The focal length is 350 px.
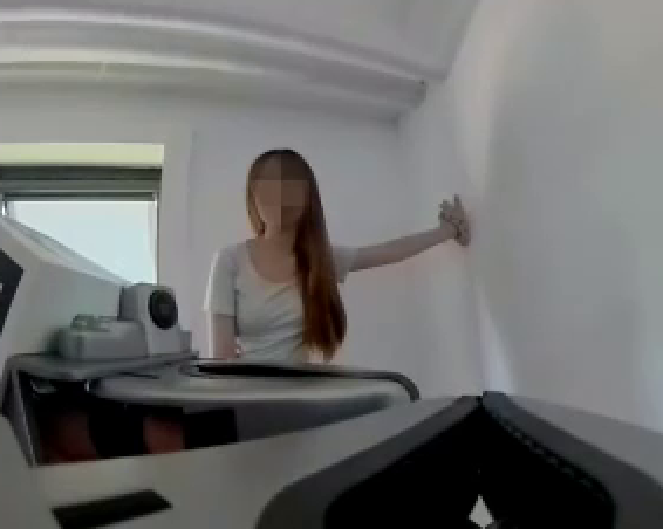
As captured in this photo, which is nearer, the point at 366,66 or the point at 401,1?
the point at 366,66

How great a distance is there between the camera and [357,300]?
1.553m

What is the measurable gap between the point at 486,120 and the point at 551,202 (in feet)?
1.309

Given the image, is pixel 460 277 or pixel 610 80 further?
pixel 460 277

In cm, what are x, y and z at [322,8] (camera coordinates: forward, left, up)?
(155.8, 14.2, 122.8)

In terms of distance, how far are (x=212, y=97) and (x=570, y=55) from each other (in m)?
1.396

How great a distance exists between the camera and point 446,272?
4.327 feet

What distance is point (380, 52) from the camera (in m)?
1.173

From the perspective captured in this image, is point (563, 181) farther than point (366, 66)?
No

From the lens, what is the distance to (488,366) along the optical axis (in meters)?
1.105

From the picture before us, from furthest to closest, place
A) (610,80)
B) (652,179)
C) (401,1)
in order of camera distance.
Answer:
1. (401,1)
2. (610,80)
3. (652,179)

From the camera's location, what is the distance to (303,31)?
1102 millimetres

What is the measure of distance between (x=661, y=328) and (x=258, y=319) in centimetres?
98.9

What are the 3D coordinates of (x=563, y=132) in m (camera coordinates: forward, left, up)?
(0.705, -0.553, 0.335)

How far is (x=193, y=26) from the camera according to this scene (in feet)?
3.419

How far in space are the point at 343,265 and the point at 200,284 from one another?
24.21 inches

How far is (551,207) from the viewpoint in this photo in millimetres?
774

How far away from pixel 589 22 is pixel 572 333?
32.00 inches

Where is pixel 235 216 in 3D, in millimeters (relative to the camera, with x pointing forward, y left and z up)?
(1484, 382, 182)

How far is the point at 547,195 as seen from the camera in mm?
785

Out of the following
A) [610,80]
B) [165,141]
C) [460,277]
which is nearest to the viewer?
[610,80]

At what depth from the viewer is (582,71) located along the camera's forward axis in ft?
2.032

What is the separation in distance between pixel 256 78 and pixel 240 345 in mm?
978
